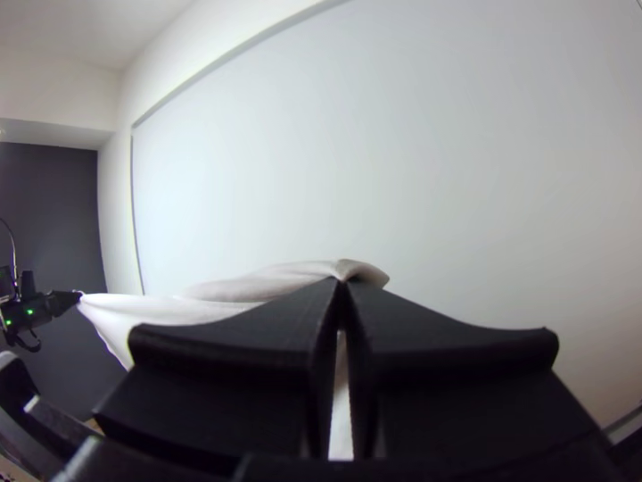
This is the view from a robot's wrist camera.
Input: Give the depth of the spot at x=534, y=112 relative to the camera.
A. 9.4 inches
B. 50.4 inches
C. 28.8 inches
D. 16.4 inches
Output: D.
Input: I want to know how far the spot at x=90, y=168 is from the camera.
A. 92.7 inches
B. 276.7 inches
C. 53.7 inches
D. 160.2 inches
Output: C.
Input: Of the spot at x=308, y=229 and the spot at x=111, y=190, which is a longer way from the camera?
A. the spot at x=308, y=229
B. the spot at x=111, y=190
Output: B.
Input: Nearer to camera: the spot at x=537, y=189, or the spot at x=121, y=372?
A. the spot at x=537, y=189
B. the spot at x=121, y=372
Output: A.
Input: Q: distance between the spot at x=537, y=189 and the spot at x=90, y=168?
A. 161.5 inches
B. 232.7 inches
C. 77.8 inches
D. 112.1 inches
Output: C.
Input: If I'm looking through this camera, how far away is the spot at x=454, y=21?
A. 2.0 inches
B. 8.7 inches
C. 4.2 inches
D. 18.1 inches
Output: D.
